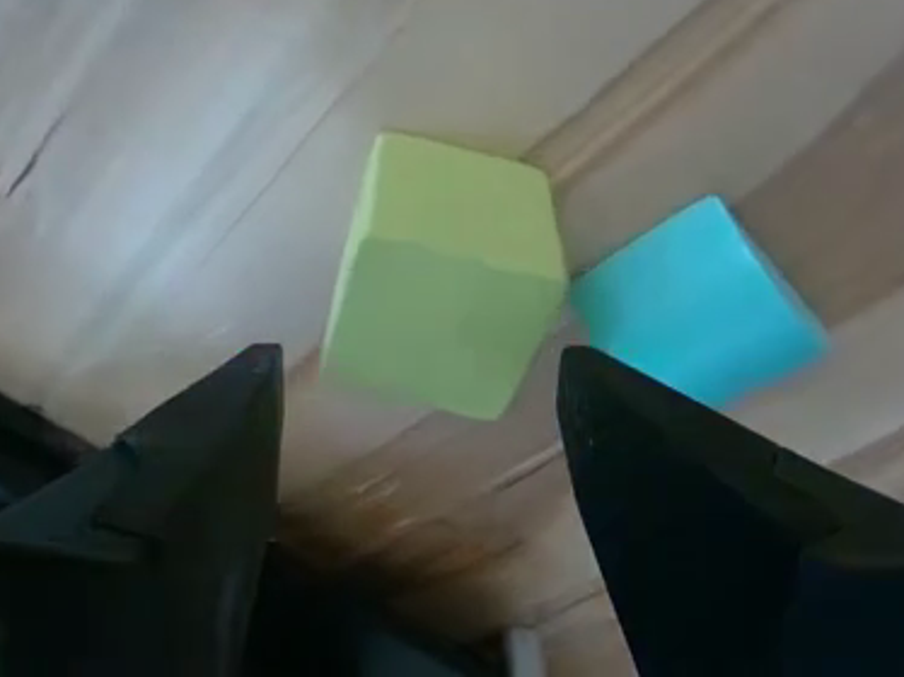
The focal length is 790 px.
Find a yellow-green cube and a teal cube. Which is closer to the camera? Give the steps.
Yellow-green cube: at (443, 276), depth ≈ 10.4 cm
Teal cube: at (702, 298), depth ≈ 12.4 cm
Compare the depths: 10.4 < 12.4
Answer: yellow-green cube
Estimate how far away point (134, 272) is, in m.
0.15
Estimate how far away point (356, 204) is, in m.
0.13
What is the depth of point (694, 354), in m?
0.13
